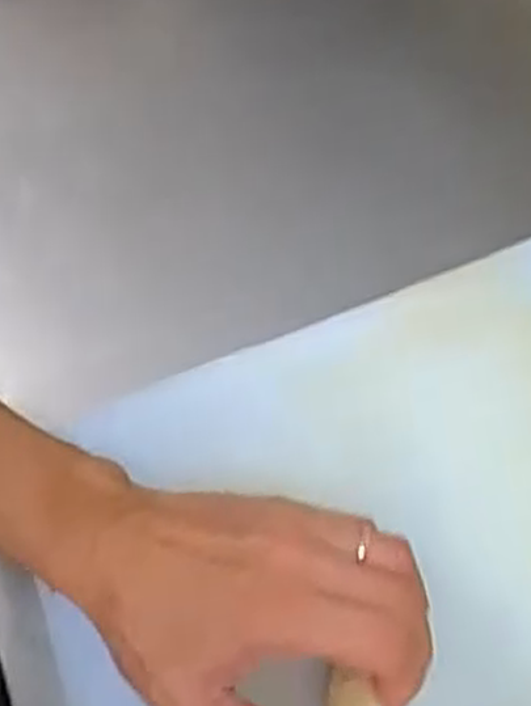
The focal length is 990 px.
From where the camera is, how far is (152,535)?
39.5 cm

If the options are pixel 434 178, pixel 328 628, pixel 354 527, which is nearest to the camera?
pixel 328 628

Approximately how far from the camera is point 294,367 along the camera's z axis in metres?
0.492

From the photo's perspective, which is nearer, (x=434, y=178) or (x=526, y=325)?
(x=526, y=325)

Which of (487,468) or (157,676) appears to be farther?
(487,468)

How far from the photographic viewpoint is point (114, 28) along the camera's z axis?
63.8 cm

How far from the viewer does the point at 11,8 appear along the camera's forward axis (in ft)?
2.216

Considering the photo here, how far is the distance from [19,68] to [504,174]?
0.323 m

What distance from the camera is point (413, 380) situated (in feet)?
1.582

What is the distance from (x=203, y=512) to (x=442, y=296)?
0.168 m

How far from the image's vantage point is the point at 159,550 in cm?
38.8

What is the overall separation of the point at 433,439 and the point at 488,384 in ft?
0.121

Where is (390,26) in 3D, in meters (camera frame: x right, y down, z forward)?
(0.082, -0.215, 0.637)

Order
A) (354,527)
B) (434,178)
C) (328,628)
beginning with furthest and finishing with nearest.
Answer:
(434,178), (354,527), (328,628)

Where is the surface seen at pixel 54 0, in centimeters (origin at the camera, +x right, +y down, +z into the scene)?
(-14.4, -24.1, 66.2)

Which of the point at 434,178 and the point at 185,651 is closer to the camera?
the point at 185,651

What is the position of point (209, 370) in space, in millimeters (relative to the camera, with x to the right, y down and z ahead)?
(-28, 8, 494)

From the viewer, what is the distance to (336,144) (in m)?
0.628

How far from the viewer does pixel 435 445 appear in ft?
1.562

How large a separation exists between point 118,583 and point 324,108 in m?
0.362

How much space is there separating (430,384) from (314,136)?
220mm

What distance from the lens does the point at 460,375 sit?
0.478 meters

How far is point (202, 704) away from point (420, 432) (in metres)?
0.162
